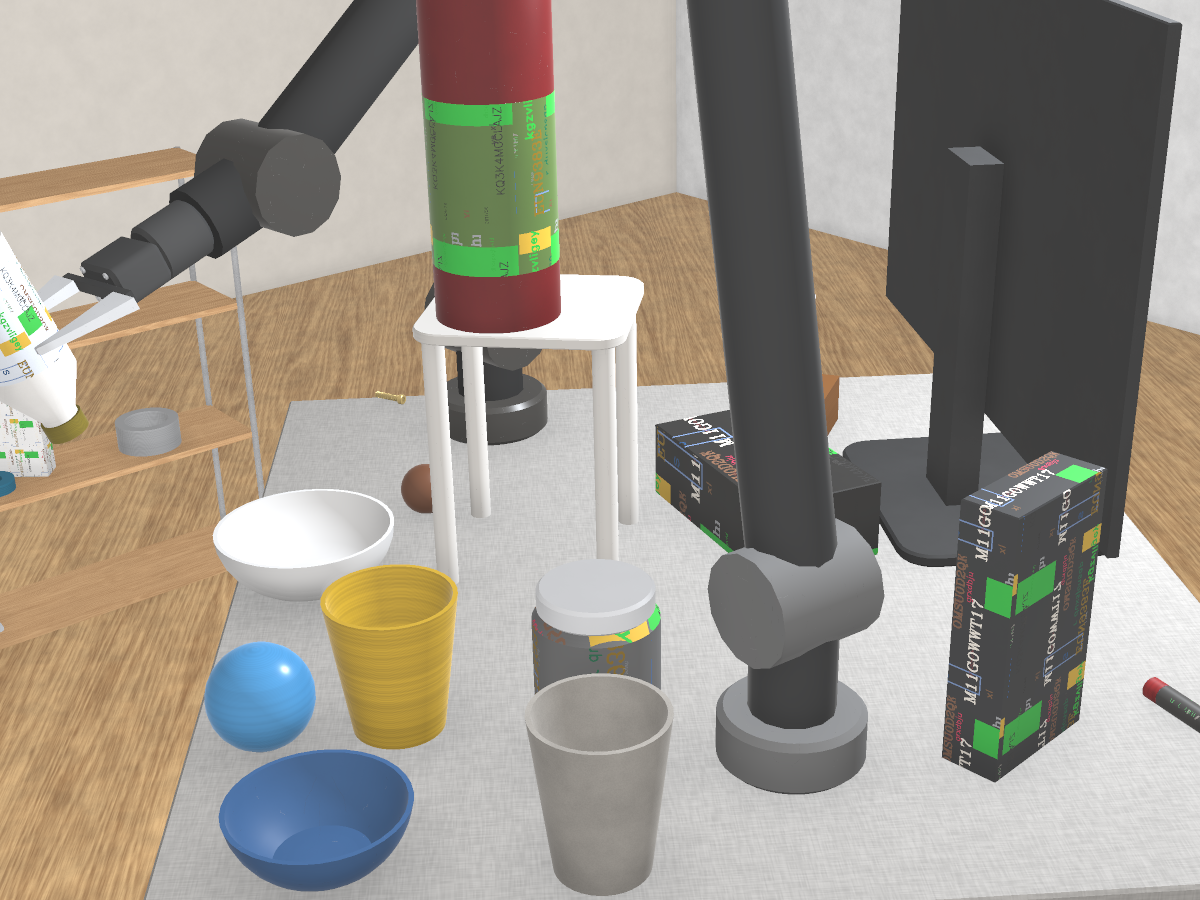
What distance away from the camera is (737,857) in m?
0.896

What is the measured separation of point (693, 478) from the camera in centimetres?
126.1

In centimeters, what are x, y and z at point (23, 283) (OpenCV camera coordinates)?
(-38.7, -11.2, 109.3)

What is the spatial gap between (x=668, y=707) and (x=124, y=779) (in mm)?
1727

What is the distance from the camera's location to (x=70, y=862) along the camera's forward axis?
7.244 feet

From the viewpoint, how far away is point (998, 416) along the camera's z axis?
121.9 cm

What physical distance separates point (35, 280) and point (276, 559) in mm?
3135

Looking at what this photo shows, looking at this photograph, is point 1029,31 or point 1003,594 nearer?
point 1003,594

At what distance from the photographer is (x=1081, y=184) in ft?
3.389

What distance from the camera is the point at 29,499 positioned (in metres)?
2.689

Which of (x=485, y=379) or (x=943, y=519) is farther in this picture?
(x=485, y=379)

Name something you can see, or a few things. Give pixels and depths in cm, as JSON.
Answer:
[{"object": "cup", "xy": [600, 787], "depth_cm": 83.0}]

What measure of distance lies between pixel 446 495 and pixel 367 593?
15.4 cm

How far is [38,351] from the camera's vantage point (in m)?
1.100

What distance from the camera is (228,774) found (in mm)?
979

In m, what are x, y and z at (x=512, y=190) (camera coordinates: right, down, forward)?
(-0.057, -0.170, 1.069)

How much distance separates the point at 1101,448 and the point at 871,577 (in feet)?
0.665

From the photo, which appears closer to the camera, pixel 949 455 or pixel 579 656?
pixel 579 656
